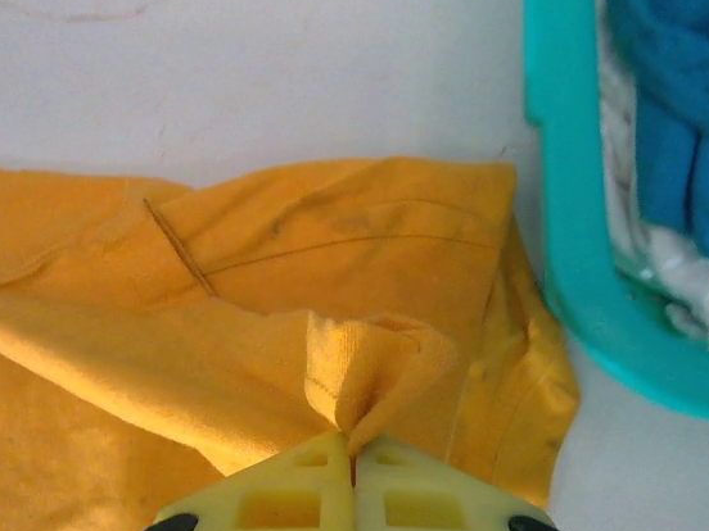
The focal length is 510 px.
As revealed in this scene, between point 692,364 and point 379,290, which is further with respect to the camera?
point 379,290

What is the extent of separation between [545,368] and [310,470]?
0.142 meters

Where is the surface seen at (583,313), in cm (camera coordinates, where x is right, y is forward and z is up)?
(4.6, 10.0, -1.0)

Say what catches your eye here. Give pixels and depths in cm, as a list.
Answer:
- teal basket wall [567, 228]: 10.5 cm

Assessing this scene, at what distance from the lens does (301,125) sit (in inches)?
9.01

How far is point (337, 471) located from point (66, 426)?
0.161 metres

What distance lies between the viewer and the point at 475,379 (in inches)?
7.54

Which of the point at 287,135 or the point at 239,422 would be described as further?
the point at 287,135

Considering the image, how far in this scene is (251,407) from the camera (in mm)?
173

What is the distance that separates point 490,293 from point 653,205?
0.212 feet

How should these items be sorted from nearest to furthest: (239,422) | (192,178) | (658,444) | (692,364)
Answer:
1. (692,364)
2. (239,422)
3. (658,444)
4. (192,178)

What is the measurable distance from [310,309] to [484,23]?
162mm

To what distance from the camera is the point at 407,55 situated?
0.785 ft

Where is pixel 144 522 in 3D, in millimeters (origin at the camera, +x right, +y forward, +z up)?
(-76, 178, -94)

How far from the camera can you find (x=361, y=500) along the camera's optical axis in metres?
0.067

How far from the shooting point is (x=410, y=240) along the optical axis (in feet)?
0.684

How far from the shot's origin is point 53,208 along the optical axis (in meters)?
0.215

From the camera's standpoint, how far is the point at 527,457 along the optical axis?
0.607 feet
